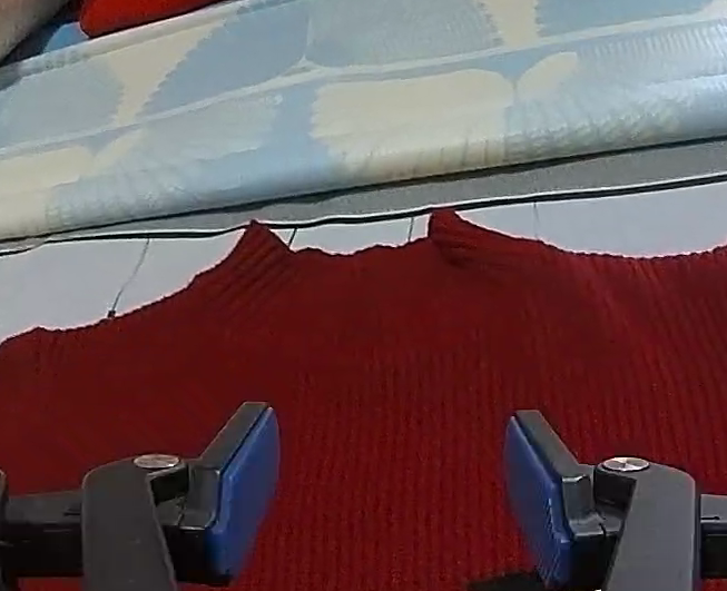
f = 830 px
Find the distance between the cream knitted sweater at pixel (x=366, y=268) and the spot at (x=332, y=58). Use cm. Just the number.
not found
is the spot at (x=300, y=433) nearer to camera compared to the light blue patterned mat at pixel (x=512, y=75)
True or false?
true
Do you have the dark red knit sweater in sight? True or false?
true
